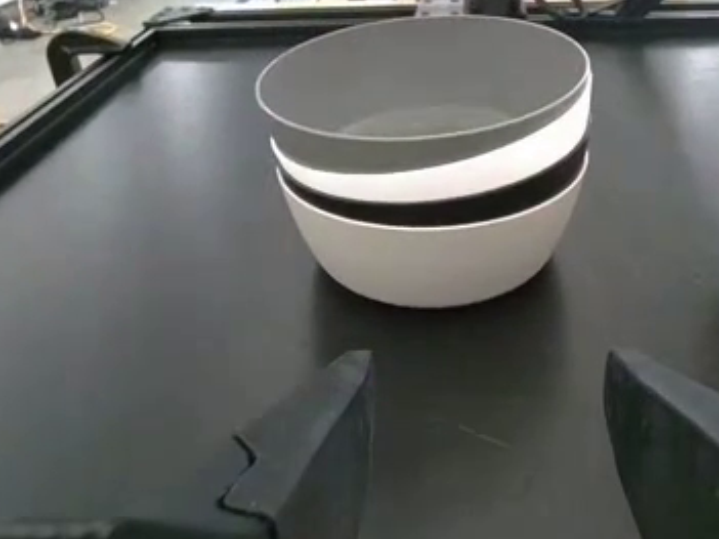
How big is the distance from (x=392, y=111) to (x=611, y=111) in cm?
21.8

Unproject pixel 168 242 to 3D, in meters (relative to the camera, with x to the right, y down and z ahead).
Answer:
(-0.113, -0.016, 0.412)

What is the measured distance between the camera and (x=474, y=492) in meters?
0.244

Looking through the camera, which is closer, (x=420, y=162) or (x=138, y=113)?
(x=420, y=162)

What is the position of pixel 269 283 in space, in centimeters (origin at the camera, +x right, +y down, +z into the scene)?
(-4.8, 0.8, 36.7)

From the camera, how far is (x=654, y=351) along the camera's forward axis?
0.293 m

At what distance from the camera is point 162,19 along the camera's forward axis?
762 millimetres

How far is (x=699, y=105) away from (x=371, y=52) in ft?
0.951

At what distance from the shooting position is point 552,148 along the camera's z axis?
27.9 cm

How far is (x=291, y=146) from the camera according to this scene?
0.290 m

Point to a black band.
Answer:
(431, 212)

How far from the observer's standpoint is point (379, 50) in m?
0.389

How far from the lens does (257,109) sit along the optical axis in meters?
0.573

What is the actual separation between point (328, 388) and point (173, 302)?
287 mm

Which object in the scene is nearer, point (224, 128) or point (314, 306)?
point (314, 306)

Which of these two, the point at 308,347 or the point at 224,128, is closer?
the point at 308,347

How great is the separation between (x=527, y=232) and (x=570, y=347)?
58mm

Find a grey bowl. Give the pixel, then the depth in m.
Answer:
(425, 83), 0.394 m

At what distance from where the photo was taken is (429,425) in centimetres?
27.4
